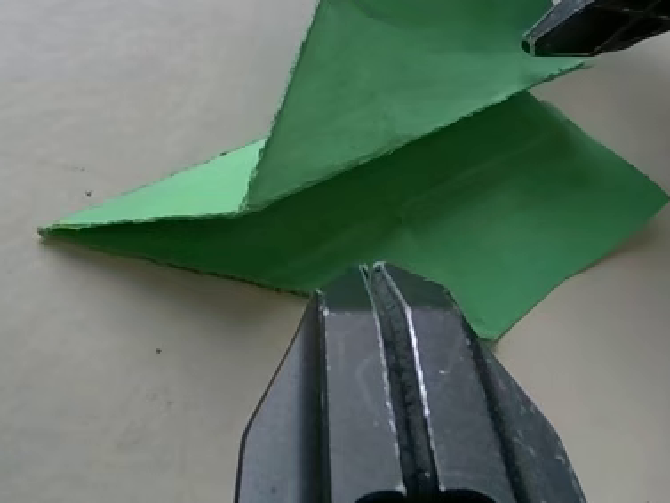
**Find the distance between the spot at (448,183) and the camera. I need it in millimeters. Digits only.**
181

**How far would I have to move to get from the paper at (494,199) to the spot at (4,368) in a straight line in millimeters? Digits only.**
123

